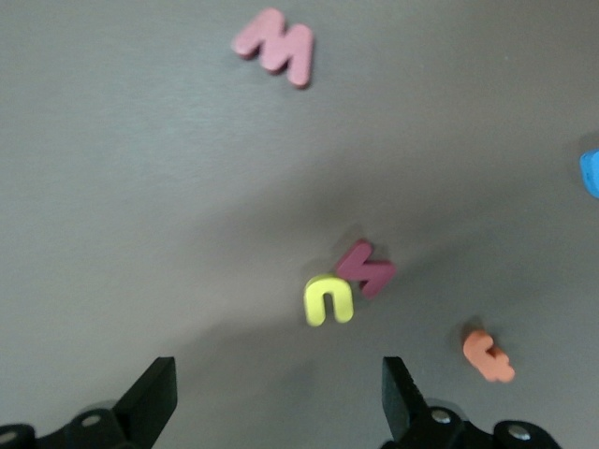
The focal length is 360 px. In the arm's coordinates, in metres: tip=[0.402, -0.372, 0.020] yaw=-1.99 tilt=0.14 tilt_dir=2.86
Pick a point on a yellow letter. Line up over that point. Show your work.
Yellow letter: at (323, 284)
Where the gripper would land: (281, 334)
Offset right in the image ≈ 0.022 m
Offset up in the image ≈ 0.029 m
Image right, in the arm's axes = (cos(yaw), sin(yaw)) = (cos(-1.99), sin(-1.99)) = (-0.407, -0.913)
Image up, in the arm's axes = (-sin(yaw), cos(yaw)) = (0.913, -0.407)
Move = offset right * image right + offset up * image up = 0.022 * (-0.407, -0.913) + 0.029 * (0.913, -0.407) = (0.018, -0.032) m
New position = tip + move = (0.402, -0.372) + (0.018, -0.032) = (0.420, -0.404) m
Length of the move = sqrt(0.018^2 + (-0.032)^2) = 0.037 m
Lined up before the move (within 0.02 m)? 0.037 >= 0.02, so no
